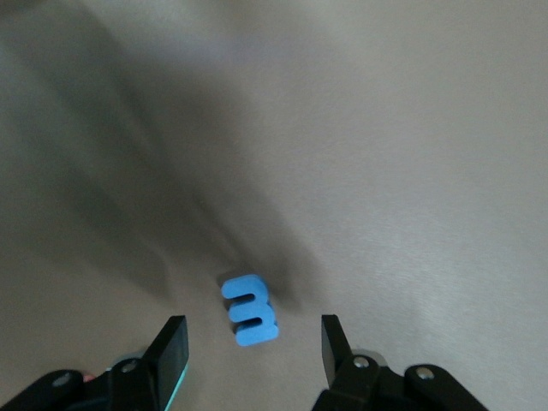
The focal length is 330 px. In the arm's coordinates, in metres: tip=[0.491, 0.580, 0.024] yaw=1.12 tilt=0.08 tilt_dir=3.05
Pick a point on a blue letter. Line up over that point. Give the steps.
Blue letter: at (251, 310)
Where the gripper would land: (256, 313)
Error right in the picture: about -0.003 m
Error up in the picture: about 0.002 m
Picture right, in the arm's axes = (cos(yaw), sin(yaw)) = (cos(1.12), sin(1.12)) = (0.436, 0.900)
Picture up, in the arm's axes = (-sin(yaw), cos(yaw)) = (-0.900, 0.436)
Move = error right * picture right + error up * picture up = -0.003 * (0.436, 0.900) + 0.002 * (-0.900, 0.436) = (-0.003, -0.002) m
Goal = tip + move = (0.491, 0.580) + (-0.003, -0.002) = (0.488, 0.578) m
Length of the move = sqrt((-0.003)^2 + (-0.002)^2) = 0.004 m
Lined up to begin with (within 0.02 m)? 0.004 < 0.02, so yes
